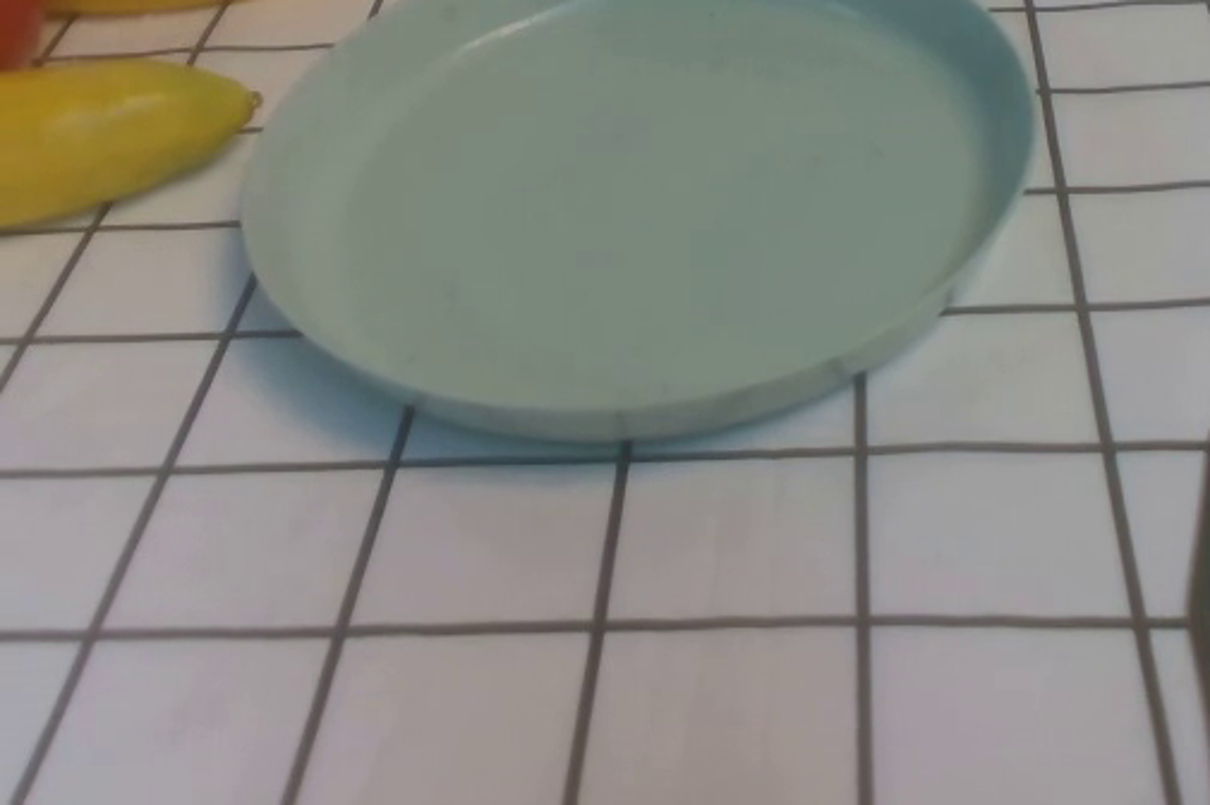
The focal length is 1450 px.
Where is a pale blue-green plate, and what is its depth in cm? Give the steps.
Position in the image: (652, 180)
Opposite edges: (251, 255), (1031, 113)
Apparent size = √((1031 - 251)² + (255 - 113)²) = 793 px
Physical size ≈ 18.8 cm
Depth = focal length × physical size / apparent size = 1450 × 18.8 / 793 = 34.4 cm
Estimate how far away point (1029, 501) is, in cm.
28.4
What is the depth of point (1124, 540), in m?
0.275
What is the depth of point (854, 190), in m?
0.359
